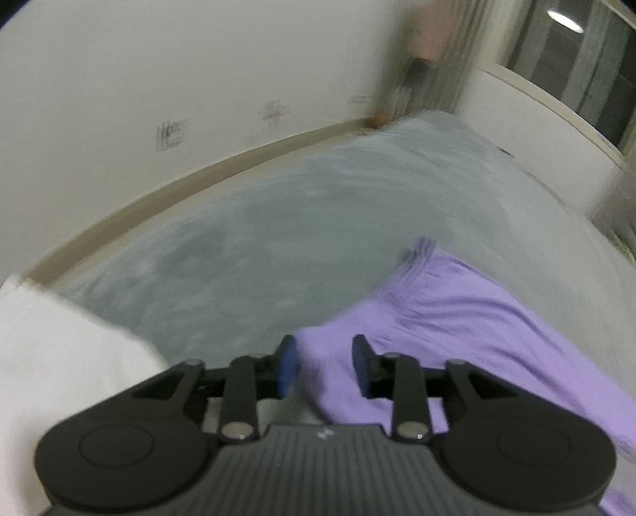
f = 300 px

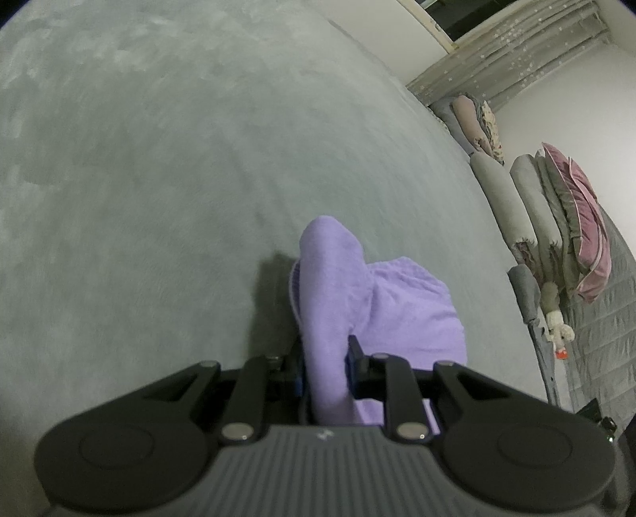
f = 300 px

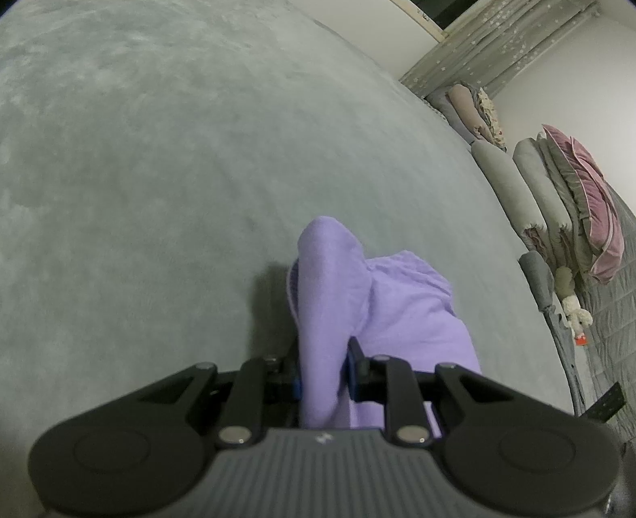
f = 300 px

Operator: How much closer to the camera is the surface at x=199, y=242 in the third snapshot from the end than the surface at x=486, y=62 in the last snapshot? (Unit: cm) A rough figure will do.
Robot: 154
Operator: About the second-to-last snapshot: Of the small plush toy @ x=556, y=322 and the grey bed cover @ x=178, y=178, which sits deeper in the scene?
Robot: small plush toy
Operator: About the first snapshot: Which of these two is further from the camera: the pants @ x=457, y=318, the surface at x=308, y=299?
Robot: pants @ x=457, y=318
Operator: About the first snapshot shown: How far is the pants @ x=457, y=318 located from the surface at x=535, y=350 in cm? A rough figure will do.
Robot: 12
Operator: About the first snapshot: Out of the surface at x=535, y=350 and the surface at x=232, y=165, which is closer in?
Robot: surface at x=535, y=350
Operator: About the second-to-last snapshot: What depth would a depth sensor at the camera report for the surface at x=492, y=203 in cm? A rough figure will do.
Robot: 110
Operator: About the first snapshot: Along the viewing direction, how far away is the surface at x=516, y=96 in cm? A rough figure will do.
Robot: 155
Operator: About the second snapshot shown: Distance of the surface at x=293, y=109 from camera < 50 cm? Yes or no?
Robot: Yes.
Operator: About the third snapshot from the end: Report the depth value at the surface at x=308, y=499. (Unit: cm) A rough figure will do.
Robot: 4
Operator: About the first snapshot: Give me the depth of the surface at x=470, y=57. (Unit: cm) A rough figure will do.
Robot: 150
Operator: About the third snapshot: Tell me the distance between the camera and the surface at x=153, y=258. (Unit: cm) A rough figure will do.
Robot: 11
